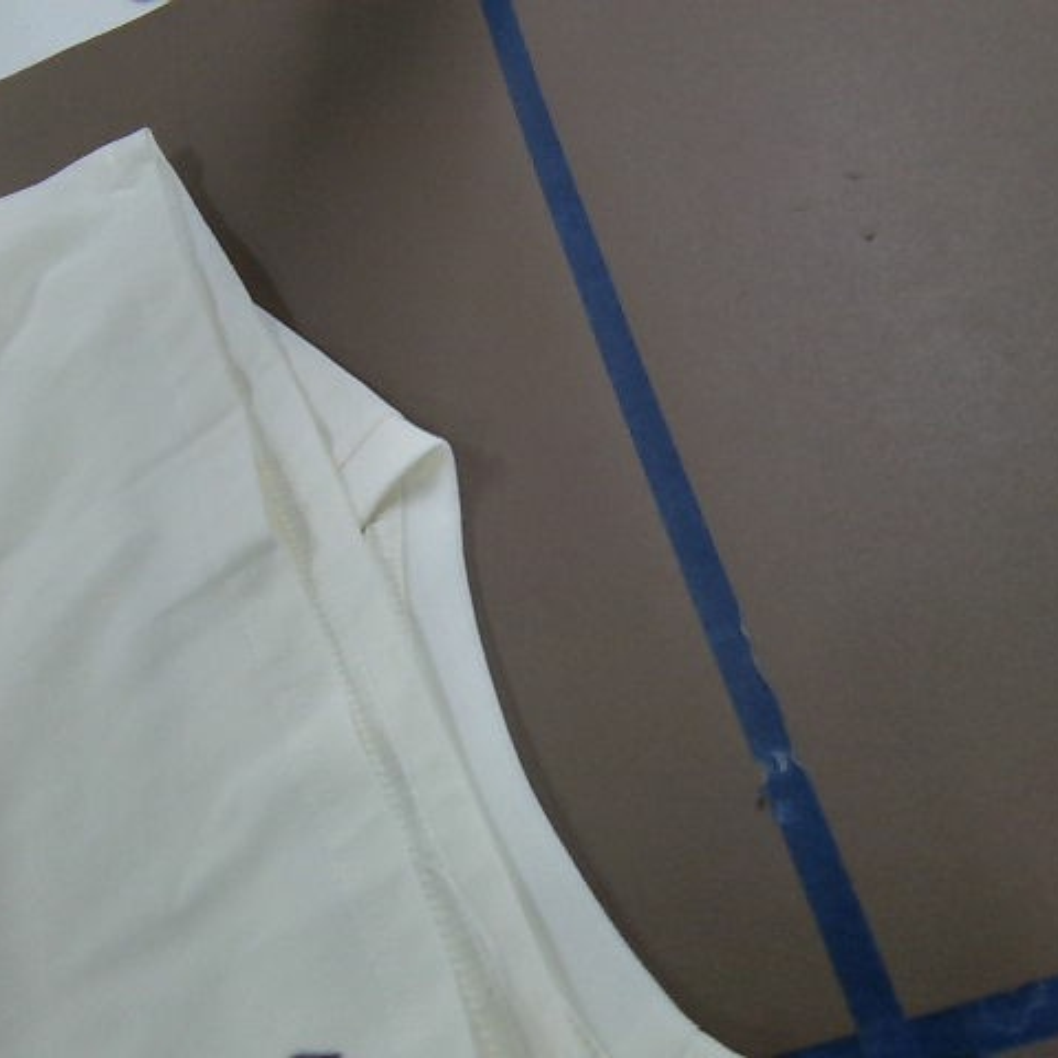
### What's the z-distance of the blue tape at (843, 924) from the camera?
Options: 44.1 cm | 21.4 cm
21.4 cm

